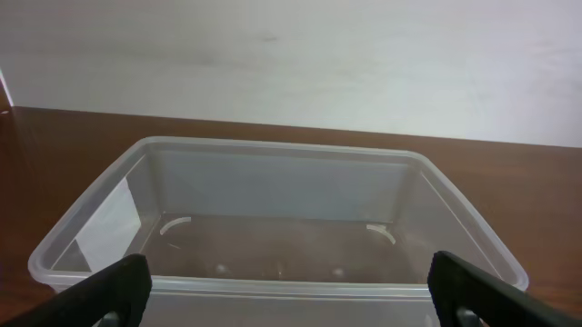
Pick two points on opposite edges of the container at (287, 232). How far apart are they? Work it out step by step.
Actual size ~ 32.5 cm
Edges: (52, 230), (495, 234)
Size in the image = sqrt((495 - 52)**2 + (234 - 230)**2) = 443 px
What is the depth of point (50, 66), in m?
0.581
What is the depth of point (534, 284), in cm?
31.4
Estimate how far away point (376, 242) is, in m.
0.352
